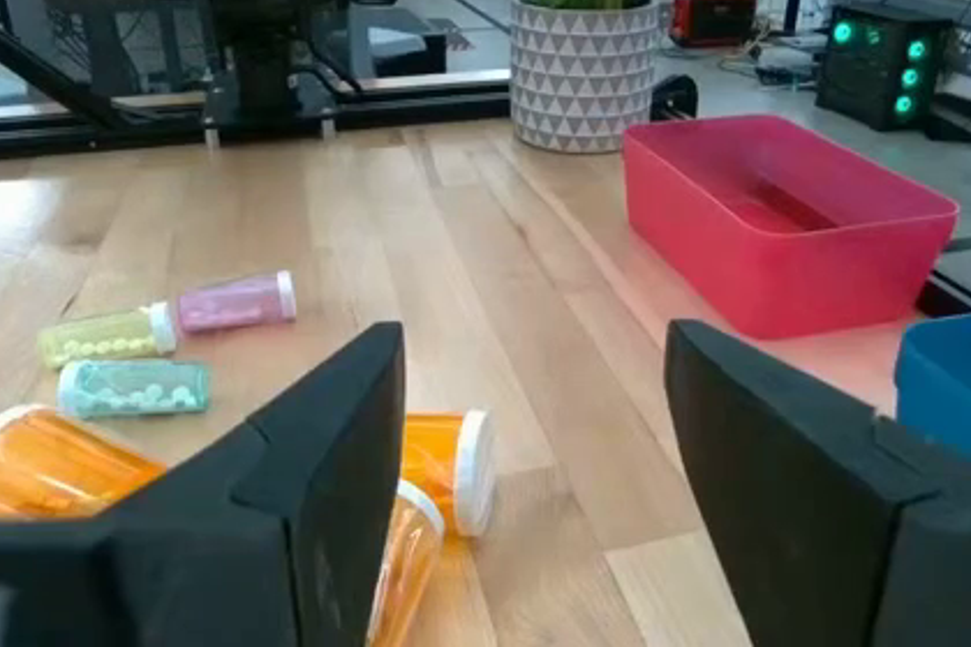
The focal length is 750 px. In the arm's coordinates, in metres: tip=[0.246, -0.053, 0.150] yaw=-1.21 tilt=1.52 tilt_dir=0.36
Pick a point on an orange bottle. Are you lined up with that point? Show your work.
Orange bottle: at (42, 470)
Spot straight below the gripper: below the picture
Gap right in the picture: about -0.172 m
Gap up in the picture: about 0.122 m
Picture right, in the arm's axes = (cos(yaw), sin(yaw)) = (cos(-1.21), sin(-1.21)) = (0.353, -0.936)
Picture up, in the arm's axes = (-sin(yaw), cos(yaw)) = (0.936, 0.353)
Move = gap right * picture right + gap up * picture up = -0.172 * (0.353, -0.936) + 0.122 * (0.936, 0.353) = (0.053, 0.204) m
Goal = tip + move = (0.246, -0.053) + (0.053, 0.204) = (0.299, 0.151) m
Length of the move = sqrt(0.053^2 + 0.204^2) = 0.211 m
Lined up (within 0.02 m)? 0.211 >= 0.02, so no
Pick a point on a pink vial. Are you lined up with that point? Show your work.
Pink vial: at (246, 301)
Spot straight below the gripper: below the picture
Gap right in the picture: about -0.141 m
Gap up in the picture: about 0.268 m
Picture right, in the arm's axes = (cos(yaw), sin(yaw)) = (cos(-1.21), sin(-1.21)) = (0.353, -0.936)
Picture up, in the arm's axes = (-sin(yaw), cos(yaw)) = (0.936, 0.353)
Move = gap right * picture right + gap up * picture up = -0.141 * (0.353, -0.936) + 0.268 * (0.936, 0.353) = (0.201, 0.227) m
Goal = tip + move = (0.246, -0.053) + (0.201, 0.227) = (0.447, 0.174) m
Length of the move = sqrt(0.201^2 + 0.227^2) = 0.303 m
Lined up (within 0.02 m)? 0.303 >= 0.02, so no
